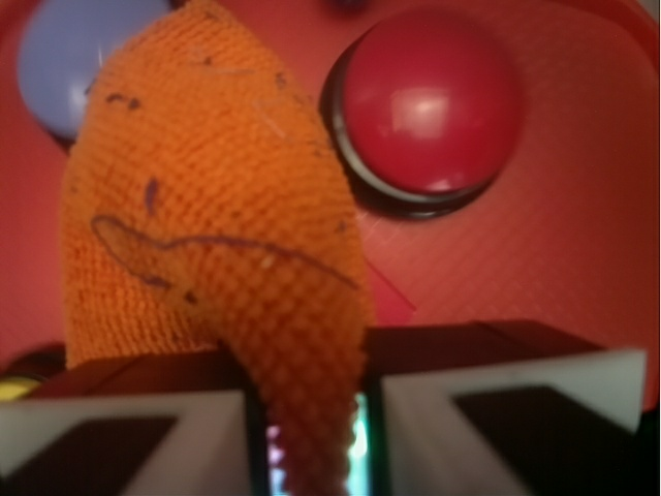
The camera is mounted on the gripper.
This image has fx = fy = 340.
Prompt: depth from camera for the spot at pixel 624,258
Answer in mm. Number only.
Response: 164

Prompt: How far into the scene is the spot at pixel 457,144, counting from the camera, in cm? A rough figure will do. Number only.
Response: 13

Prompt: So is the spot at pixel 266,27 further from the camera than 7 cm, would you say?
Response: yes

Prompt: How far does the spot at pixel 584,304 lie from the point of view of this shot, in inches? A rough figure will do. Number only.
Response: 7

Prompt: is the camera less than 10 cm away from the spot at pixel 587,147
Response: no

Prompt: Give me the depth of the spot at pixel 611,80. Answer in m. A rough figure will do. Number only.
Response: 0.16

